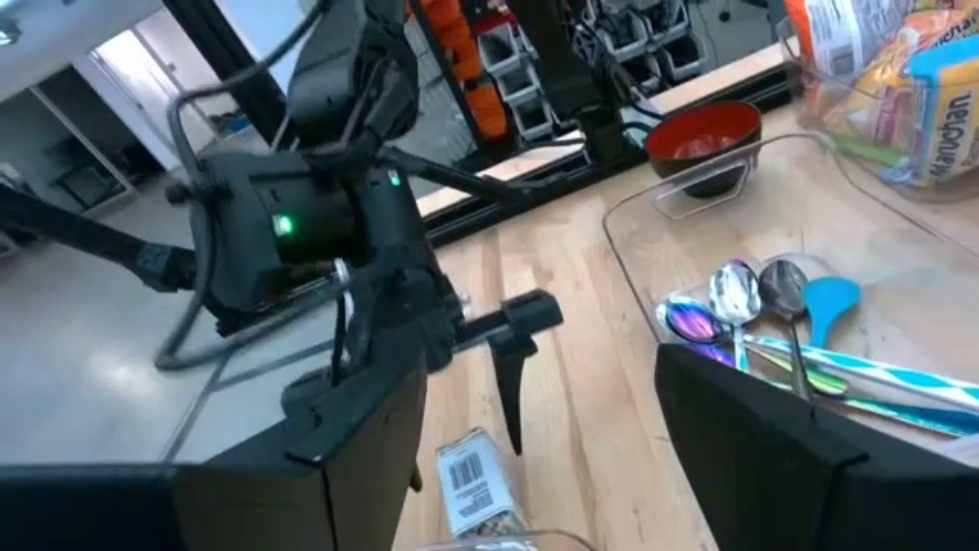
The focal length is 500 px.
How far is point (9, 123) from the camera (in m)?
4.510
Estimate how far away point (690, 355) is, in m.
0.097
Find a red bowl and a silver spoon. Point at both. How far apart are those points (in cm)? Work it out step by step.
Red bowl: pixel (719, 127), depth ≈ 53.0 cm
Silver spoon: pixel (736, 299), depth ≈ 37.8 cm
Difference across the image ≈ 18.7 cm
Depth difference = 53.0 - 37.8 = 15.2 cm
Total distance = √(difference across the image² + depth difference²) = √(18.7² + 15.2²) = 24.1 cm
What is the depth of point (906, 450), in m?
0.061
